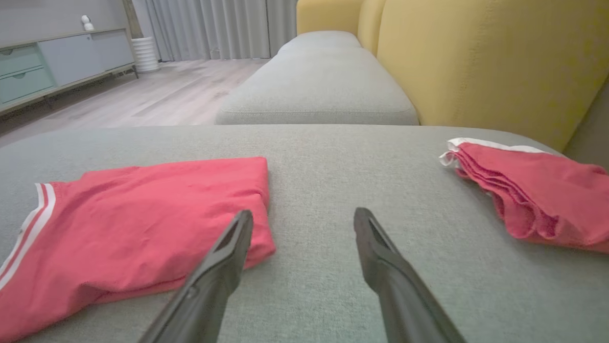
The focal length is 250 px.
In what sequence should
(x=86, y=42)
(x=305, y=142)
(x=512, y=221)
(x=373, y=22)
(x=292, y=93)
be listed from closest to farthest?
(x=512, y=221)
(x=305, y=142)
(x=292, y=93)
(x=373, y=22)
(x=86, y=42)

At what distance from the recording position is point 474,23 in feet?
1.679

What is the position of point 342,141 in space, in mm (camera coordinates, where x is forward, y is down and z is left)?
(391, -45, -57)

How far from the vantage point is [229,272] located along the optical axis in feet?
0.260

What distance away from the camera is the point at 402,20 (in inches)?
40.05

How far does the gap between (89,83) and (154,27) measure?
1.461 metres

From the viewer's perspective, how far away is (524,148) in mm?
308

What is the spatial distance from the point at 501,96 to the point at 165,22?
4296mm

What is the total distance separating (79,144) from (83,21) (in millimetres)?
3131

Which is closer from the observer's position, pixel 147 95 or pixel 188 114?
pixel 188 114

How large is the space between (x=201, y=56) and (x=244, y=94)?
3653 millimetres

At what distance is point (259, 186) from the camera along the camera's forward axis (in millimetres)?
251

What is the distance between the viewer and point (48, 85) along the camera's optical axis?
1903 millimetres

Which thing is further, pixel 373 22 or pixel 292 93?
pixel 373 22

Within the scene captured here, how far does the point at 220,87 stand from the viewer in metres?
2.355

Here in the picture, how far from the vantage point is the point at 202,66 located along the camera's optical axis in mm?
3359

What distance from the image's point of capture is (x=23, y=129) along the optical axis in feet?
5.473

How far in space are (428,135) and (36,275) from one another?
492 mm

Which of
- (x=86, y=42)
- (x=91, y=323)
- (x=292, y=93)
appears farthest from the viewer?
(x=86, y=42)

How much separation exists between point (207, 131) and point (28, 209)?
0.260 meters

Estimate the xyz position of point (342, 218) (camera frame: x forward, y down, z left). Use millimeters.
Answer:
(244, 46, -37)

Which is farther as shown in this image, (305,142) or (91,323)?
(305,142)

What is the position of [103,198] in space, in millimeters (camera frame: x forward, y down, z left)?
(236, 25, 196)
